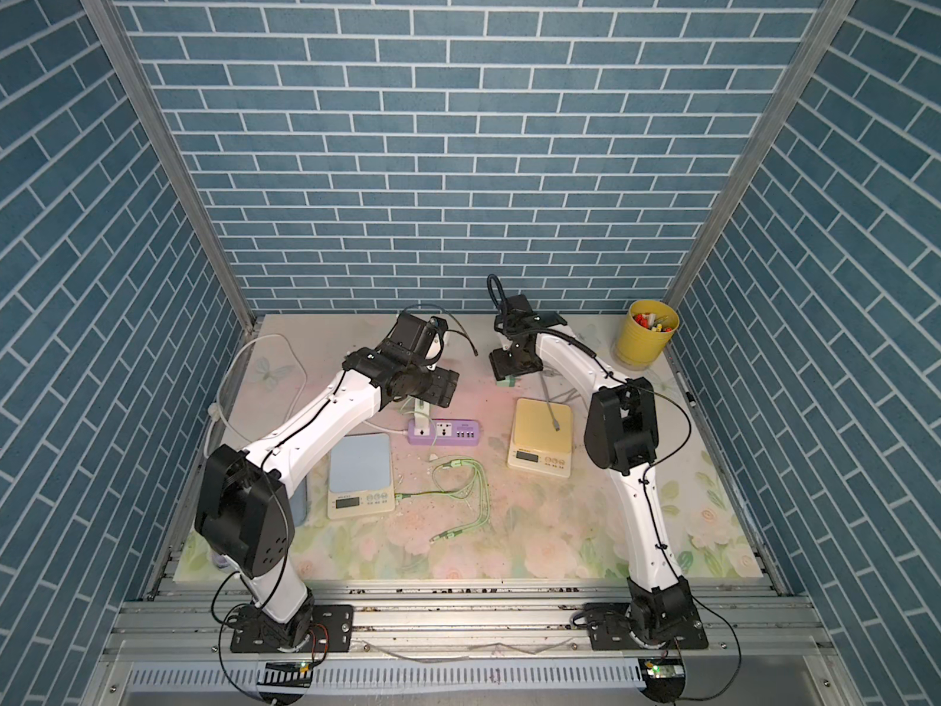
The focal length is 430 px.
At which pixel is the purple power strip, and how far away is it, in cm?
(442, 431), 97.3 cm
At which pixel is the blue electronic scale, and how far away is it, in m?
(358, 486), 0.895 m
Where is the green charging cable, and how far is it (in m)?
(476, 471), 0.932 m
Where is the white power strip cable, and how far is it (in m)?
(213, 407), 1.059 m
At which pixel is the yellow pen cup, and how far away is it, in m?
(648, 328), 1.012 m
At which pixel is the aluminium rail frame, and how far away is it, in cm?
(413, 643), 74.3 cm
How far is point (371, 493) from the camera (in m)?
0.89
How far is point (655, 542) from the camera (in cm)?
65.5
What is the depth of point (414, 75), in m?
0.80
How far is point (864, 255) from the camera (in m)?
0.68
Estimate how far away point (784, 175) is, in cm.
83.7
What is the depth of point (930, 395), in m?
0.59
